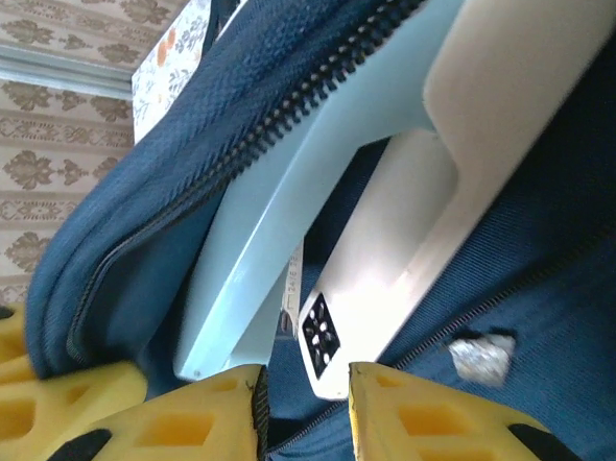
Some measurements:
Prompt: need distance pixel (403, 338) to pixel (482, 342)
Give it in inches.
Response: 1.0 inches

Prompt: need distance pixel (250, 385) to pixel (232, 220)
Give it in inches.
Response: 1.5 inches

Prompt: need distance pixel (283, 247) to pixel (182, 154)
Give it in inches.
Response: 1.4 inches

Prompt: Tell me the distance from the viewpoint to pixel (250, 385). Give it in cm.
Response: 7.7 centimeters

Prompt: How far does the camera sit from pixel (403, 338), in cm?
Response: 13.3 centimeters

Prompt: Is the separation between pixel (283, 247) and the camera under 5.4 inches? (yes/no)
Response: yes

